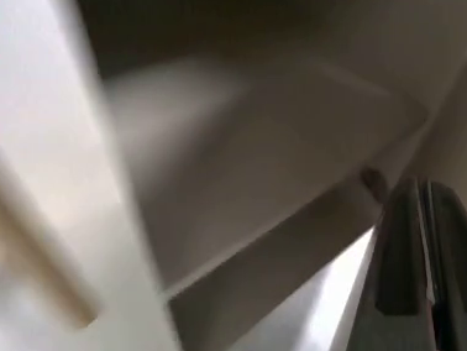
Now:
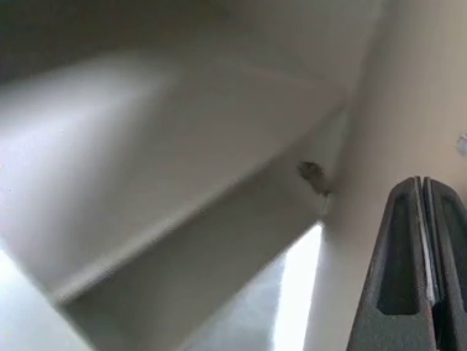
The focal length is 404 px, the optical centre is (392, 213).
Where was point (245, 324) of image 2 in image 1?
[288, 323]
